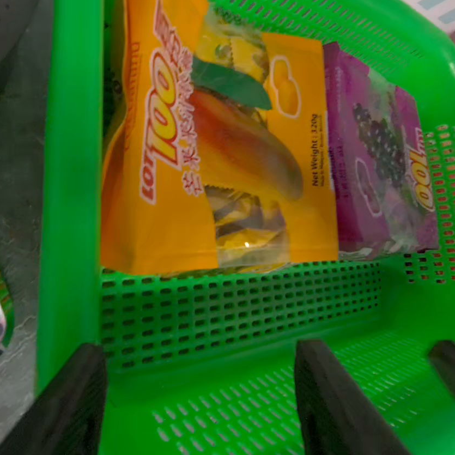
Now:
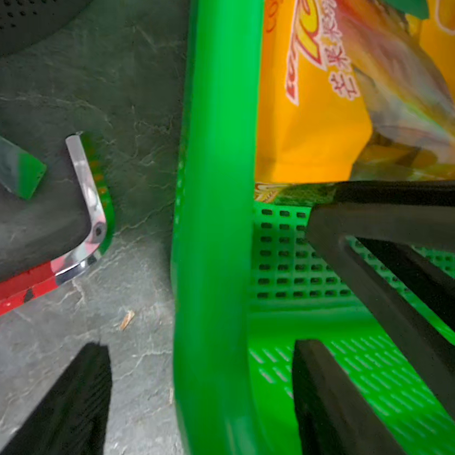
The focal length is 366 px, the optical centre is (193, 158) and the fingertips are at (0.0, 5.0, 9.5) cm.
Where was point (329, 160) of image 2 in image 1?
[181, 250]
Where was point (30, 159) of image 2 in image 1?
out of view
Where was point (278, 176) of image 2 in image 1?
[139, 270]
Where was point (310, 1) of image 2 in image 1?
[167, 114]
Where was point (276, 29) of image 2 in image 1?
[131, 147]
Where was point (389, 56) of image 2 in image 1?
[237, 147]
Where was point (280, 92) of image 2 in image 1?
[138, 197]
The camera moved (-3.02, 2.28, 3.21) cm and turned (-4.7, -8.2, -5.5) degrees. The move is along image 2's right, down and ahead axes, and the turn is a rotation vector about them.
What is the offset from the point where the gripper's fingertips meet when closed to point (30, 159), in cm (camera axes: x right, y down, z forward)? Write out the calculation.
Same point in image 1: out of view, so can't triangulate
Estimated depth ~ 13.9 cm
Right of the camera = (x - centre x) * depth / focal length = (30 - 193) * 13.9 / 366 = -6.2 cm
Down from the camera = (y - centre y) * depth / focal length = (159 - 158) * 13.9 / 366 = 0.0 cm
From the fingertips = (right, down, depth) - fingertips = (-6.2, 0.0, 13.9) - (0.0, 5.0, 9.5) = (-6.2, -5.0, 4.4) cm
Between the fingers? no
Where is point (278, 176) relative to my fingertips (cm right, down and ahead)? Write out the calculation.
Same point in image 1: (139, 270)
Lens distortion: small
Without the rotation = (139, 270) rotated by (4.7, 8.2, 5.5) degrees = (184, 234)
Shift in x = 184 - 278 = -94 px
Pixels from centre = 184 - 193 = -9 px
Depth = (focal length * move right - pixels from centre * move ahead) / shift = (366 * (-3.02) - (-9) * 3.21) / (-94) = (-1105.32 - (-28.89)) / (-94) = -1076.43 / (-94) = 11.5 cm
Right of the camera = (x - centre x) * depth / focal length = (278 - 193) * 11.5 / 366 = 2.7 cm
Down from the camera = (y - centre y) * depth / focal length = (176 - 158) * 11.5 / 366 = 0.6 cm
From the fingertips = (right, down, depth) - fingertips = (2.7, 0.6, 11.5) - (0.0, 5.0, 9.5) = (2.7, -4.4, 2.0) cm
Between the fingers? no
